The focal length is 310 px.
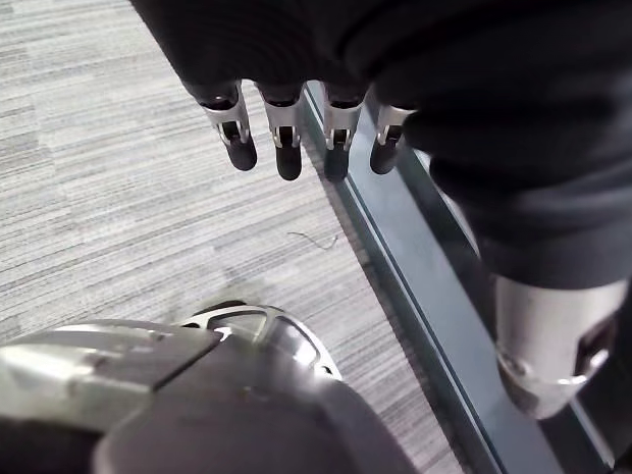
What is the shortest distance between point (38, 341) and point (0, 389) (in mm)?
67

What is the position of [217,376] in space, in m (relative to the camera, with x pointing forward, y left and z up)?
(0.152, 0.048, -0.069)

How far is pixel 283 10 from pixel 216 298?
56.5 cm

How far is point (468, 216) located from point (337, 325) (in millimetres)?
554

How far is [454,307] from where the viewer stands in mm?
505

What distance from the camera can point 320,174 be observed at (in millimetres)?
695

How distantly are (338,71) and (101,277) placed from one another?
61.5cm

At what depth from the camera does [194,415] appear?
119 millimetres

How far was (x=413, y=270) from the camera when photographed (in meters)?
0.512

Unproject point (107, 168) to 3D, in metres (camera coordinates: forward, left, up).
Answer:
(0.614, 0.398, 0.130)

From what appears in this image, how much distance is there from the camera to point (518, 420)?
47.1cm

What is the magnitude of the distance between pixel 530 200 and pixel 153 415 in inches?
5.51

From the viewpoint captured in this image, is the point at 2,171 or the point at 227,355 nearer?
the point at 227,355

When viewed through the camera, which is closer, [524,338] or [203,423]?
[524,338]

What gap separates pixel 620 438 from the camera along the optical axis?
1.623ft

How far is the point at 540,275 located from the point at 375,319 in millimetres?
575

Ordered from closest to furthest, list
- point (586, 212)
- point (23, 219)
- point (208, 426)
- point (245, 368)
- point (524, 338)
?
point (586, 212), point (524, 338), point (208, 426), point (245, 368), point (23, 219)

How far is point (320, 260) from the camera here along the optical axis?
0.636m

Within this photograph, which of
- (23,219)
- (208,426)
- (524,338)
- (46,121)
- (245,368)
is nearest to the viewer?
(524,338)

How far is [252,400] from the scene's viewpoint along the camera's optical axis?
134mm

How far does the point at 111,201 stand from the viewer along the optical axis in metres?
0.596

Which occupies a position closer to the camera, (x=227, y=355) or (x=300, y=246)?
(x=227, y=355)

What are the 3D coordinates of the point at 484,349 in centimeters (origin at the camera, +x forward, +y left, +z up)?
(49.5, -27.7, -18.4)
